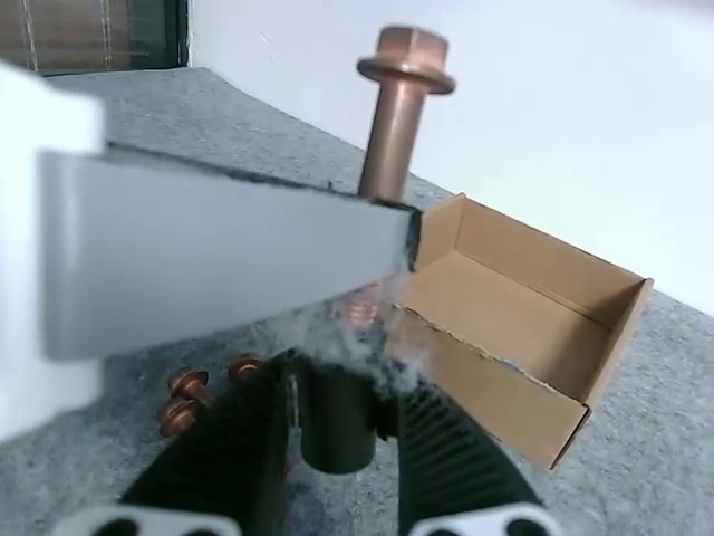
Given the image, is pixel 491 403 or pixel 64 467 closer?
pixel 64 467

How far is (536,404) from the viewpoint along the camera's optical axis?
0.242m

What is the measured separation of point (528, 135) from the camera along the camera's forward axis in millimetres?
455

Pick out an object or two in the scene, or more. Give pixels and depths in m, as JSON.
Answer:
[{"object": "dark cylindrical sleeve", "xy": [335, 430], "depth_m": 0.113}]

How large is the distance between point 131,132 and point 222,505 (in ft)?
1.675

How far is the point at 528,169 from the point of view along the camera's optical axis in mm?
466

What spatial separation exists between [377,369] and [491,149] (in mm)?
411

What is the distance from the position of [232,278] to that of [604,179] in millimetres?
426

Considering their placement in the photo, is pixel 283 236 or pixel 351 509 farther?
pixel 351 509

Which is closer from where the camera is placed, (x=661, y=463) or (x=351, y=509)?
(x=351, y=509)

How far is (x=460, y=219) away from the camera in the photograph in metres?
0.400

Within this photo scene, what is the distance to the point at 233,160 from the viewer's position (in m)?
0.492

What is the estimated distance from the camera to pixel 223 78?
0.688 m

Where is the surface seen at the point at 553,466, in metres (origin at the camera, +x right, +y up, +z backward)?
(0.092, -0.099, -0.252)

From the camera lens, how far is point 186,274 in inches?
2.49

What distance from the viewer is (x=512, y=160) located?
47.2cm

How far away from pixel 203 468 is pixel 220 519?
0.050 ft

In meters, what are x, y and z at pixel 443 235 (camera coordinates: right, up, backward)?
(0.056, 0.026, -0.387)
